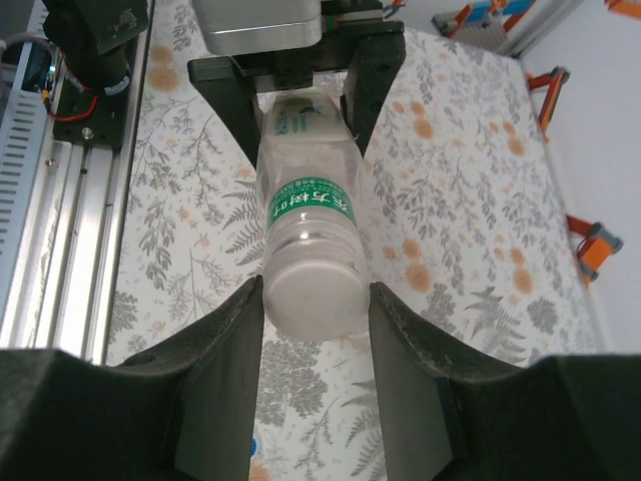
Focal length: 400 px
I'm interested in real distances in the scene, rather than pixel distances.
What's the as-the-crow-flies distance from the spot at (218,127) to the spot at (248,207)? 120 millimetres
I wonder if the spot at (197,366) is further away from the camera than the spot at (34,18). no
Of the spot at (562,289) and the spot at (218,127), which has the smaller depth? the spot at (218,127)
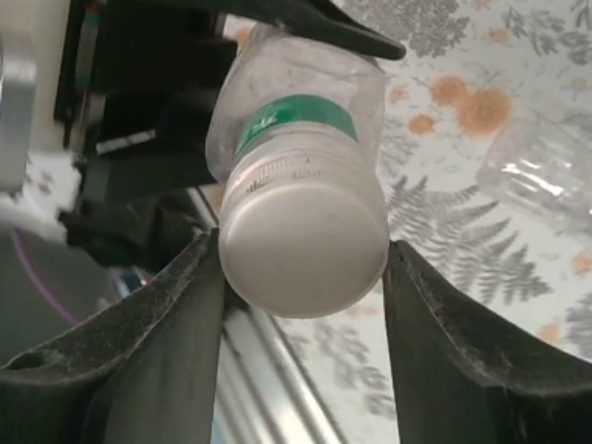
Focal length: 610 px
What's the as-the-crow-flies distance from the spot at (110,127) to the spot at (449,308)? 181 millimetres
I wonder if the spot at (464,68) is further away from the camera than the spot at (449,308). yes
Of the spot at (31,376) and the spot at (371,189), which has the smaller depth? the spot at (31,376)
